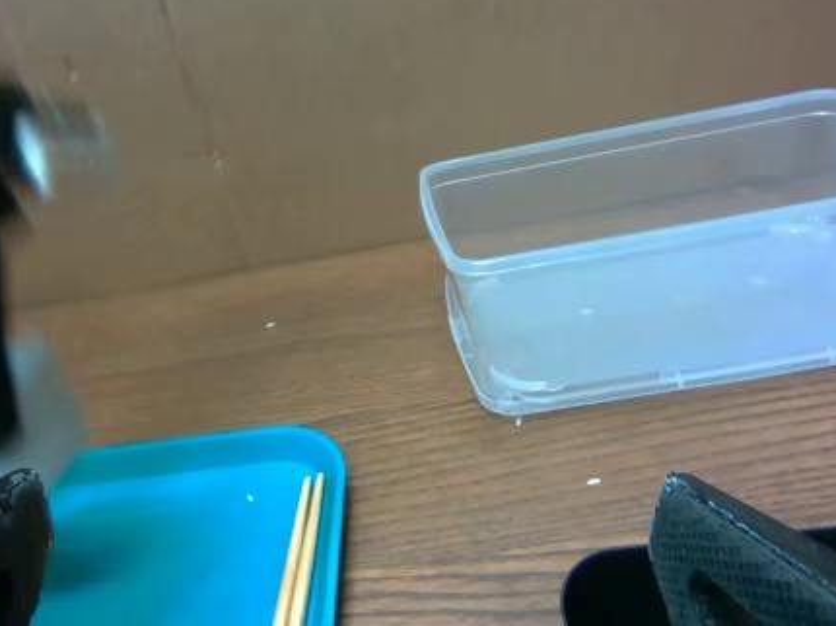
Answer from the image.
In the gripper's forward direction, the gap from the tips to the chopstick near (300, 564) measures 145 mm.
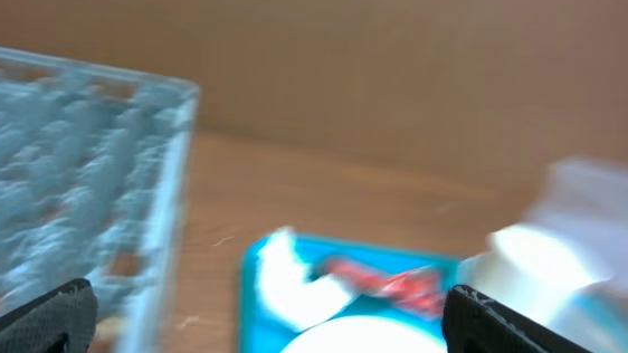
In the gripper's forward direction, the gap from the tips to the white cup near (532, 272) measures 164 mm.
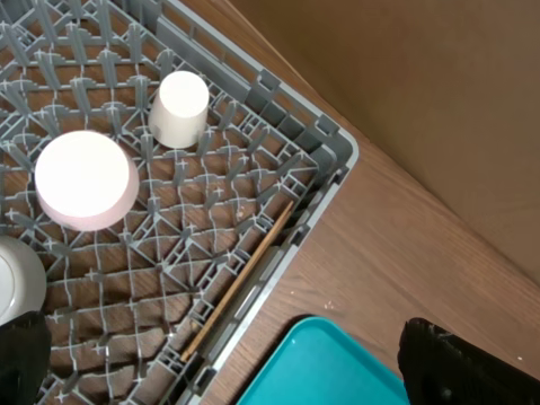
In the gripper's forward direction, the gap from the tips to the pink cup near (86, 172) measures 303 mm.
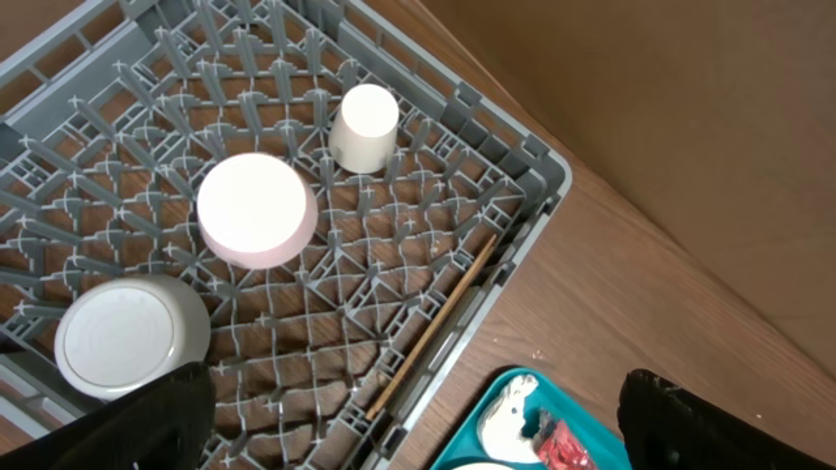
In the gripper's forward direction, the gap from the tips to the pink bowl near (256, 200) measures 304 mm.
